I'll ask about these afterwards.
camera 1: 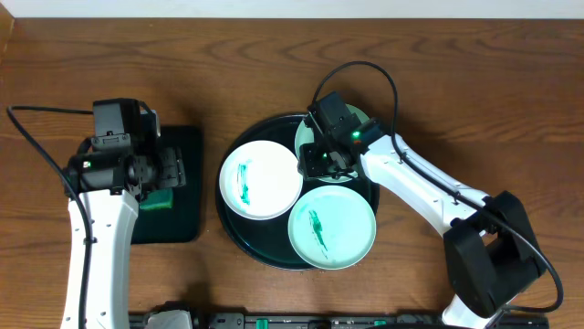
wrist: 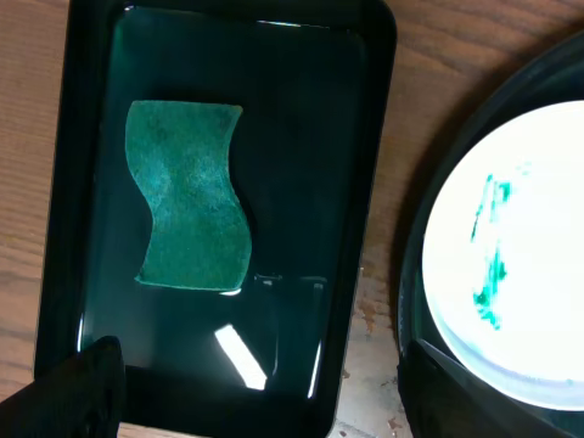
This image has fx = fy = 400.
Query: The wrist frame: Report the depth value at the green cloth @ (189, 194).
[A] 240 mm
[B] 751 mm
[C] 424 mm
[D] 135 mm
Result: A
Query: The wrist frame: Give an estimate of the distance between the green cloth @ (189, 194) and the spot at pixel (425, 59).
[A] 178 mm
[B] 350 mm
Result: A
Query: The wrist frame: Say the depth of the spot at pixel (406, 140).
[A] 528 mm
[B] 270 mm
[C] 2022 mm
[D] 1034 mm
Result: B
